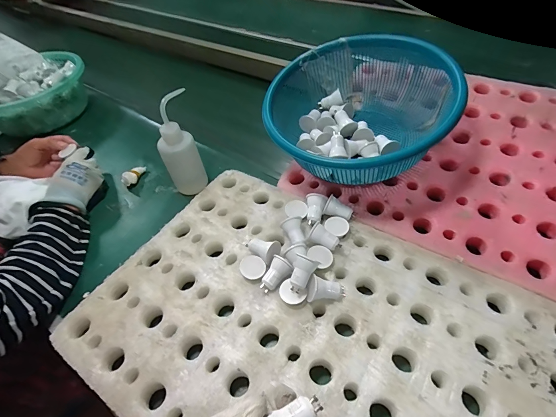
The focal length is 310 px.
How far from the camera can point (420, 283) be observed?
400mm

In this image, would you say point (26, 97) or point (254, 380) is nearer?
point (254, 380)

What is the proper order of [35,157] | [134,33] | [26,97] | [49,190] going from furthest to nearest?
[134,33] → [26,97] → [35,157] → [49,190]

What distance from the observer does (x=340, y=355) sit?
1.150 feet

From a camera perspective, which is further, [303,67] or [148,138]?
[148,138]

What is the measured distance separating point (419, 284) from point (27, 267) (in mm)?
537

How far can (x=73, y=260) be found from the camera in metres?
0.501

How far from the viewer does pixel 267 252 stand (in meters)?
0.419

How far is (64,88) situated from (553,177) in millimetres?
968

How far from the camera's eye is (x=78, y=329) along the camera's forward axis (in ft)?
1.298

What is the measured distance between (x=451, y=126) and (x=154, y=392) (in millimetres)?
487

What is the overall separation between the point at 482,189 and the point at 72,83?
0.890 m

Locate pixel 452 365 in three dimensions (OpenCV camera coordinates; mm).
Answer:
(186, 168, 332)

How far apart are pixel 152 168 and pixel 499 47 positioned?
3.116 feet

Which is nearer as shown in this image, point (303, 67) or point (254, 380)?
point (254, 380)

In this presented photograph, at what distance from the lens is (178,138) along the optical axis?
512mm

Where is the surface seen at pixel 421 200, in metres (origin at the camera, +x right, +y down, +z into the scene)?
(0.218, -0.012, 0.472)

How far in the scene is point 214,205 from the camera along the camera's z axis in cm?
52.3

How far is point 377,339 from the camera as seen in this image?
1.191 feet

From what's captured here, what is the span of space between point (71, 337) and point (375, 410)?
373 mm

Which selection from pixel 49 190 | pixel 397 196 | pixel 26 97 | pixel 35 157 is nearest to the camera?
pixel 397 196

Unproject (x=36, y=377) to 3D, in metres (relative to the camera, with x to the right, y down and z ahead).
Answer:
(-0.370, 0.260, 0.477)

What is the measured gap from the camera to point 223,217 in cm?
50.4
